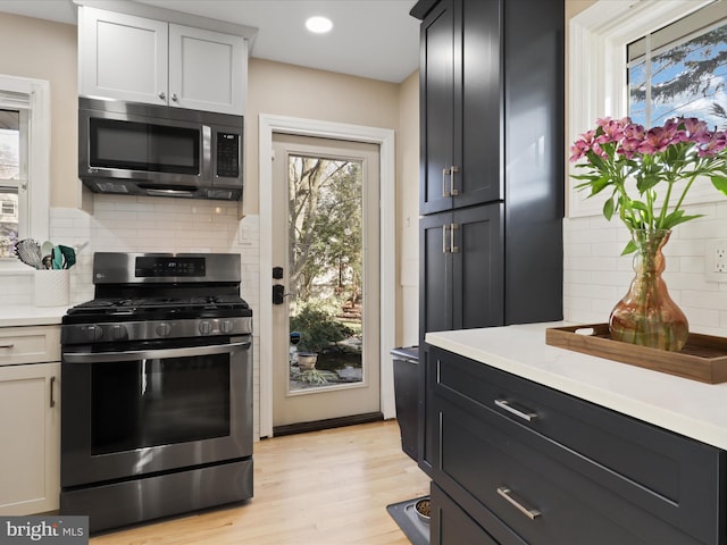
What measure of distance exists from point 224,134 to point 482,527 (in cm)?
222

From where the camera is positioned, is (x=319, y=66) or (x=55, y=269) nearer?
(x=55, y=269)

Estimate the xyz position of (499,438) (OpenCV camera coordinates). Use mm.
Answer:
(329, 403, 1019)

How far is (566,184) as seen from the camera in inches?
65.5

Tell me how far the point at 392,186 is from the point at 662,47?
1.92 meters

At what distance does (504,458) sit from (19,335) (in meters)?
2.05

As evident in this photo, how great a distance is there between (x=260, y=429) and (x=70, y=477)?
3.85 feet

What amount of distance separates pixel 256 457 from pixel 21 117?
2.42 meters

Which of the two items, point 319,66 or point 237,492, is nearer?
point 237,492

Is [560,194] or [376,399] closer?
[560,194]

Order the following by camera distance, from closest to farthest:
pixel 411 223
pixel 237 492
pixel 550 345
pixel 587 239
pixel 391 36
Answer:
pixel 550 345, pixel 587 239, pixel 237 492, pixel 391 36, pixel 411 223

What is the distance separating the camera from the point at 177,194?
2568mm

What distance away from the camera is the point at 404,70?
3.00m

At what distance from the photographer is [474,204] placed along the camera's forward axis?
1708 mm

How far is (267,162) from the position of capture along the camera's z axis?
284cm

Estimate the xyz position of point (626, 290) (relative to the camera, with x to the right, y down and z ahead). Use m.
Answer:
(0.89, 0.06, 1.43)

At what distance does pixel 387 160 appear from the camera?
10.4 feet

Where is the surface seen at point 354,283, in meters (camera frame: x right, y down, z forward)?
(-0.07, 0.08, 3.23)

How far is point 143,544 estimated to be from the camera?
181 centimetres

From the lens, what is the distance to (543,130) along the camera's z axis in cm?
163

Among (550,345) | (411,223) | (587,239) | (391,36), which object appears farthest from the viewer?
(411,223)

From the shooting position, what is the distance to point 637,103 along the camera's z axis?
1.53 m

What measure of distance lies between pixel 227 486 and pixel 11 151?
223 centimetres
